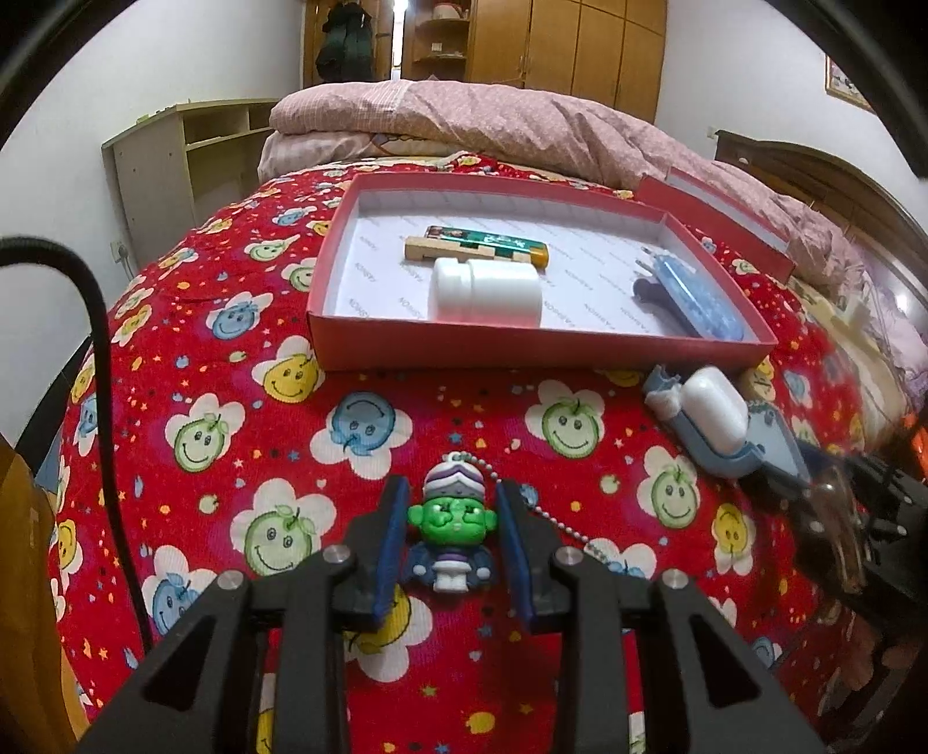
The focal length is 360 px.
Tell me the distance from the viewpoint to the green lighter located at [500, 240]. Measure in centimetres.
21 cm

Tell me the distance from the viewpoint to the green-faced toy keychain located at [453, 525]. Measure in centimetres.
10 cm

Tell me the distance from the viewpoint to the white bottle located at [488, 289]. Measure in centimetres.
13 cm

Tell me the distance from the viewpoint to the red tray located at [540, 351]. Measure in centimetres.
15 cm

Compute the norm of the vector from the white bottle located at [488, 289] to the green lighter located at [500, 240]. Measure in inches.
4 in

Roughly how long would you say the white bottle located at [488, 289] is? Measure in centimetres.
4 cm

